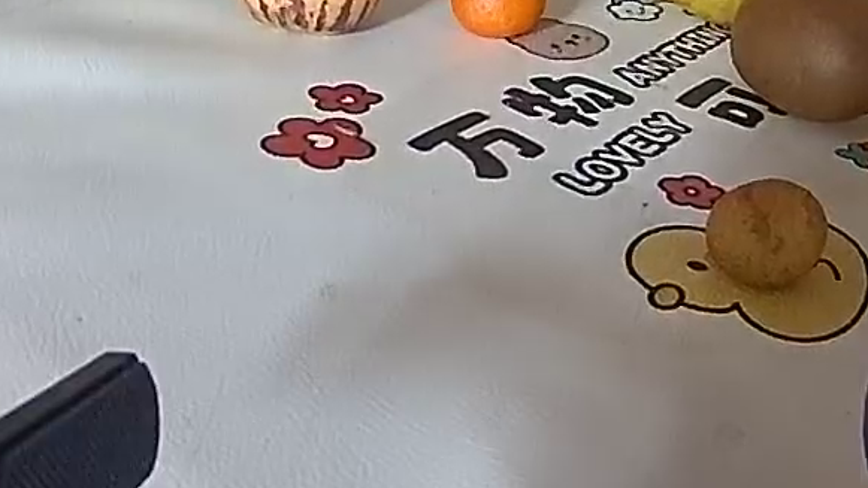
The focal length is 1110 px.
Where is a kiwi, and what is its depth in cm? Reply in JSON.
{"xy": [819, 44], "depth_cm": 34.5}
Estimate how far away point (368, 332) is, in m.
0.236
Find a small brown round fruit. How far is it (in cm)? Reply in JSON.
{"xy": [767, 233], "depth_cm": 26.0}
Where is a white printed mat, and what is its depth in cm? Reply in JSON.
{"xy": [144, 226], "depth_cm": 25.9}
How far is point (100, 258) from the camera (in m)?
0.244
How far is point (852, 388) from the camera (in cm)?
23.5
